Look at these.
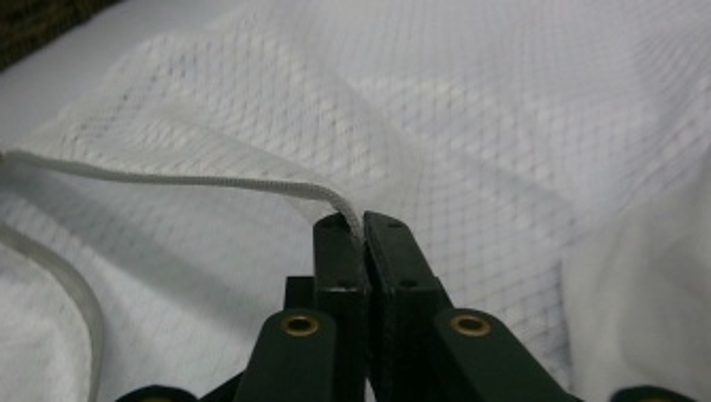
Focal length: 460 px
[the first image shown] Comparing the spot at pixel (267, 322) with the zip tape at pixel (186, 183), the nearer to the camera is the spot at pixel (267, 322).
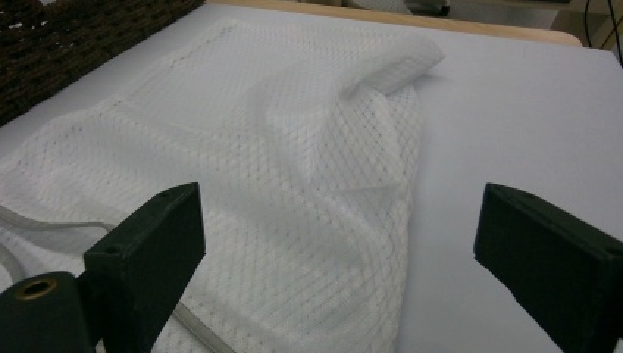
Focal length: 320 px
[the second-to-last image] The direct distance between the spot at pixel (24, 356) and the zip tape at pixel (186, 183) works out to 0.071m.
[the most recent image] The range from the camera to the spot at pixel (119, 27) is 0.330m.
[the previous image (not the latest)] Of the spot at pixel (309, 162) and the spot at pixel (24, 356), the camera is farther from the spot at pixel (309, 162).
